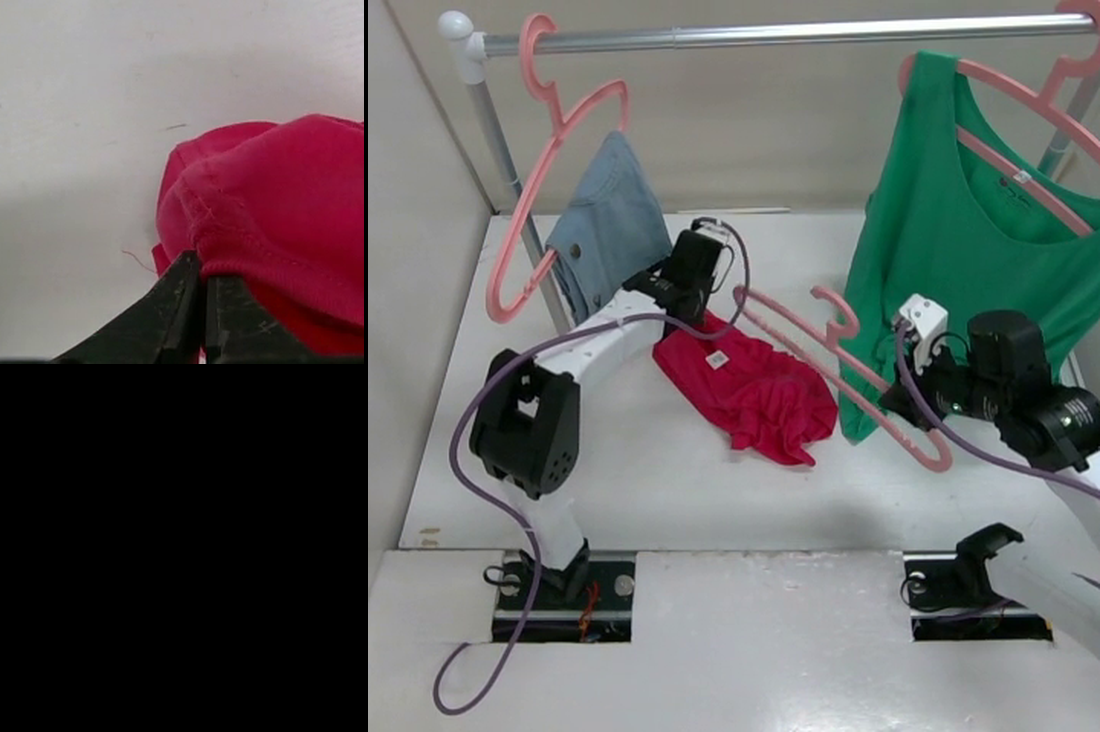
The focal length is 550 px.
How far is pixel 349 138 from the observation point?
0.18 metres

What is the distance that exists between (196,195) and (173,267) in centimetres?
3.7

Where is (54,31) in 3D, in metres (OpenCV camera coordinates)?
(-0.061, -0.073, 0.273)

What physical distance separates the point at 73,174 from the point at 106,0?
0.09 meters

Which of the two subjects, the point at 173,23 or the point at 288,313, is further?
the point at 173,23

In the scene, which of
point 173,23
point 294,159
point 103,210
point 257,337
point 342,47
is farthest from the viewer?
point 103,210

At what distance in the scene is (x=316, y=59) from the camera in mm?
233

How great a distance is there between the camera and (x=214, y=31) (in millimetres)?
247

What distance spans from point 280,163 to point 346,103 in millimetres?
73

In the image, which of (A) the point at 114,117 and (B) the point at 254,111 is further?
(A) the point at 114,117

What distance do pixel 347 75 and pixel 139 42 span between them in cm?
9.7

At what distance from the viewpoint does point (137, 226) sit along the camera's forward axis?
269 millimetres

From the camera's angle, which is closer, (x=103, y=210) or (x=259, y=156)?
(x=259, y=156)

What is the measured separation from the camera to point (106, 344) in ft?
0.28

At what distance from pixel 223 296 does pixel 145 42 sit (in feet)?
0.58

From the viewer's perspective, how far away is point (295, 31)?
23.5 centimetres

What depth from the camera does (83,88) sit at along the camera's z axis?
271 mm

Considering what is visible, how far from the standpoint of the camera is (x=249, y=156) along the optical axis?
179 mm

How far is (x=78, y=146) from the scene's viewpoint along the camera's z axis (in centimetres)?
27.5

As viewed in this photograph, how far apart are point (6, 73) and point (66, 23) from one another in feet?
0.14

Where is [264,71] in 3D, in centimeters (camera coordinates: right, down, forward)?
(3.7, -4.9, 24.1)

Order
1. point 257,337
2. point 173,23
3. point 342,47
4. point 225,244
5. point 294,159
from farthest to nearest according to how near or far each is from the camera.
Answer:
point 173,23 → point 342,47 → point 294,159 → point 225,244 → point 257,337

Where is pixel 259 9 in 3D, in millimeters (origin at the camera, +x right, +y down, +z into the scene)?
(34, -76, 239)
